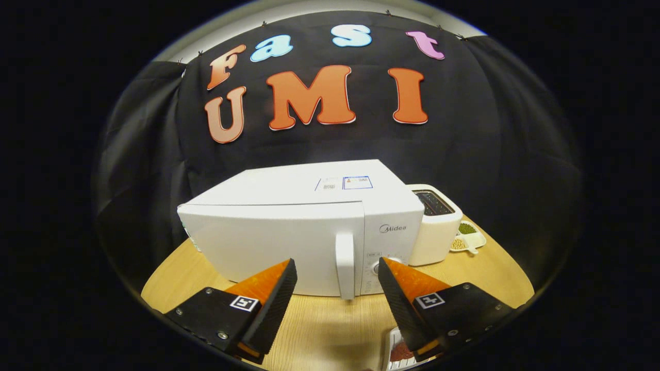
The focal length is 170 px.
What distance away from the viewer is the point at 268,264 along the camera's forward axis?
225mm

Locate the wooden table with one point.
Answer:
(330, 324)

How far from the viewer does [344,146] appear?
0.612 metres

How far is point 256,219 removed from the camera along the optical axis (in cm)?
18.6

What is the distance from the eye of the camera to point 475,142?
53.1cm

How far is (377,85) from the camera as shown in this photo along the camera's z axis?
497 mm

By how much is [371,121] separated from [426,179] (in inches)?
13.80

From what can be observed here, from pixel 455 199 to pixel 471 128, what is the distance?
39.5cm

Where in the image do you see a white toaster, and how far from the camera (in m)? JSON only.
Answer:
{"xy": [435, 224], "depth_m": 0.271}

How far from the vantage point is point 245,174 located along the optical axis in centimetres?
38.1

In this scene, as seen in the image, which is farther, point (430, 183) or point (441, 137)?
point (430, 183)

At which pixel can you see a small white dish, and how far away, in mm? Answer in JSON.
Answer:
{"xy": [466, 237], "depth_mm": 362}

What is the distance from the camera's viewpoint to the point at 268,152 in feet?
2.132

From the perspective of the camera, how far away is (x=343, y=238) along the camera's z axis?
18.5 cm

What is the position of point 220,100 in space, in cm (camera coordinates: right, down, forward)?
(-55.1, -51.1, 55.2)

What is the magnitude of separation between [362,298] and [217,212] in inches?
12.29

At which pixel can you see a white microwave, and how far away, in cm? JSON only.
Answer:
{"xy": [289, 232], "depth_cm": 19.1}

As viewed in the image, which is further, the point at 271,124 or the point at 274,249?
the point at 271,124

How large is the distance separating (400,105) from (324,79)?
0.312 meters

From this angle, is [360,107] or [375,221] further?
[360,107]

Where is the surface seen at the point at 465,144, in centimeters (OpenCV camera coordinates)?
(56.5, -24.1, 54.3)
